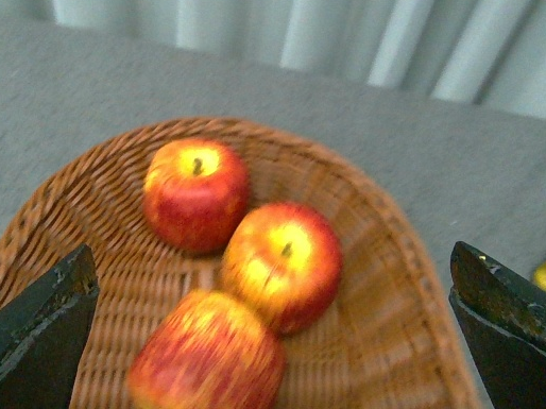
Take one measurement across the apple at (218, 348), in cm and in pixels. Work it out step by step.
Actual span ≈ 6.5 cm
Endpoints: (142, 348), (283, 348)
Apparent span = 283 - 142 = 141 px
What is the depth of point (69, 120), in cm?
40.9
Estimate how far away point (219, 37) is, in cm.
53.7
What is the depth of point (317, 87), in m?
0.506
